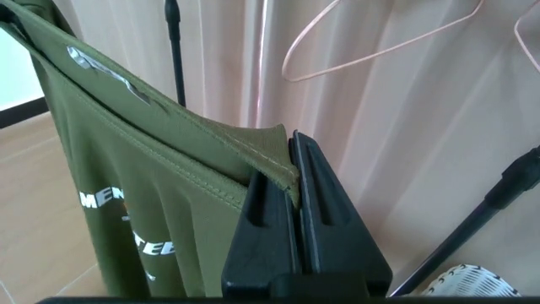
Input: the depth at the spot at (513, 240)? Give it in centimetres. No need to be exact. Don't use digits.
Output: Fifty-seven centimetres
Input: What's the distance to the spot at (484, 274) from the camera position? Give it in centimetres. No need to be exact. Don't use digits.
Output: Fifty-seven centimetres
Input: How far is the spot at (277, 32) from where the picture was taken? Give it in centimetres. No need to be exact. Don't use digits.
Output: Fifty-seven centimetres
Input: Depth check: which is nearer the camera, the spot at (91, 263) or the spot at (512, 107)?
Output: The spot at (512, 107)
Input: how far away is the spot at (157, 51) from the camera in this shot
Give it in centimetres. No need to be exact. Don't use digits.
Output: Eighty-four centimetres
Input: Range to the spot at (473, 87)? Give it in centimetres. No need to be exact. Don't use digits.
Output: Forty-five centimetres
